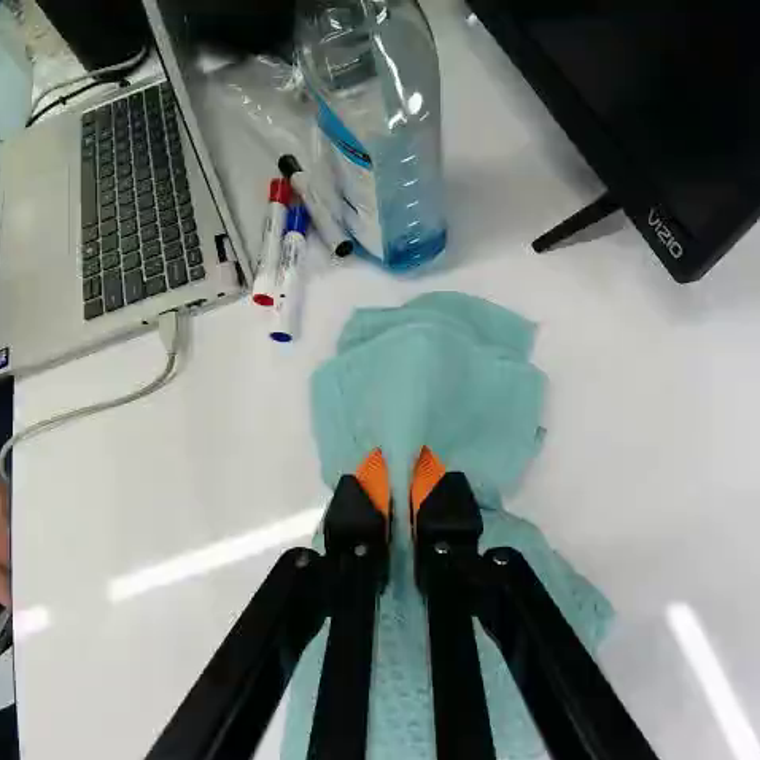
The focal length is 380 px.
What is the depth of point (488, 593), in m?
0.116
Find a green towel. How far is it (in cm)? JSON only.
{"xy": [433, 372], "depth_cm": 18.4}
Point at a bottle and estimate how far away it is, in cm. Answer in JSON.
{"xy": [366, 51], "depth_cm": 17.8}
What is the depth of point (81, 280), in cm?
31.2
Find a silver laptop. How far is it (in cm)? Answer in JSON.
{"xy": [118, 234], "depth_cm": 32.4}
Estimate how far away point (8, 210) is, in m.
0.351
